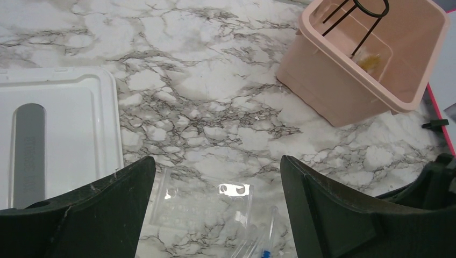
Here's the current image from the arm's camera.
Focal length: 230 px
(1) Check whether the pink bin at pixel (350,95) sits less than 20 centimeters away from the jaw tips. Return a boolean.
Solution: False
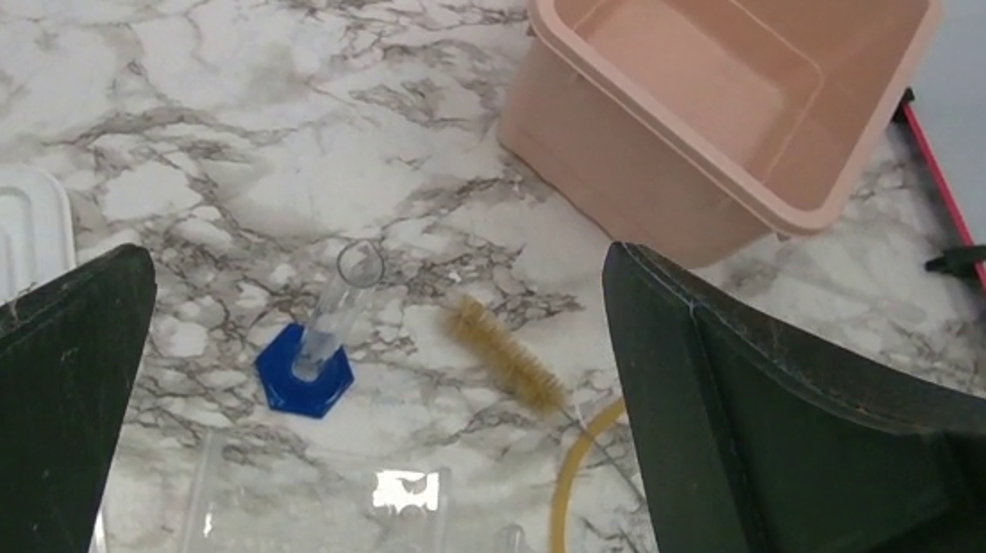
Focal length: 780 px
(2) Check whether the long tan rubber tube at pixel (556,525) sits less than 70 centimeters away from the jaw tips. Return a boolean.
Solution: True
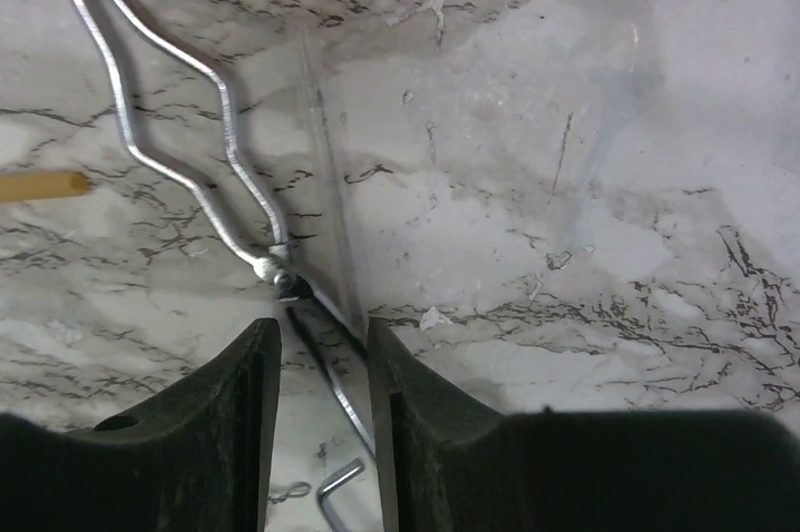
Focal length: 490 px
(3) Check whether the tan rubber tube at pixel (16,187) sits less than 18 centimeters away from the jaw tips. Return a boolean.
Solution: True
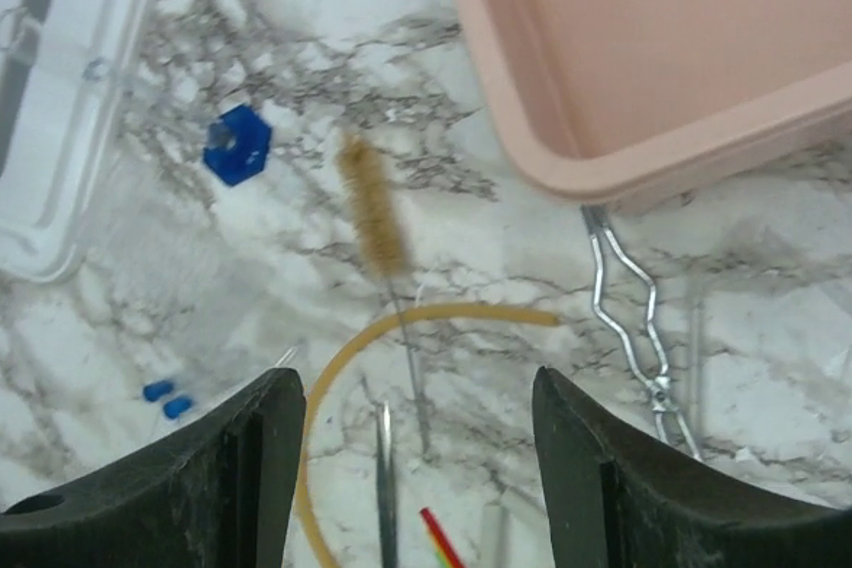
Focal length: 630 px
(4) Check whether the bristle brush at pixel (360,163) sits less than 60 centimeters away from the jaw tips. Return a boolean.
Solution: True
